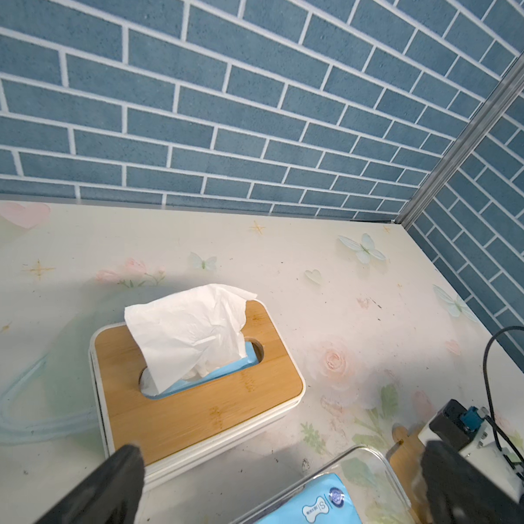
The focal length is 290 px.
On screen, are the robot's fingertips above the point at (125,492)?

yes

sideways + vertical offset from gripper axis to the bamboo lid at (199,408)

70 mm left; 113 mm down

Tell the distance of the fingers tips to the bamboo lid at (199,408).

174 mm

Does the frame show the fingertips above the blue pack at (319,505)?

yes

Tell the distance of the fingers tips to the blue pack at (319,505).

191 mm

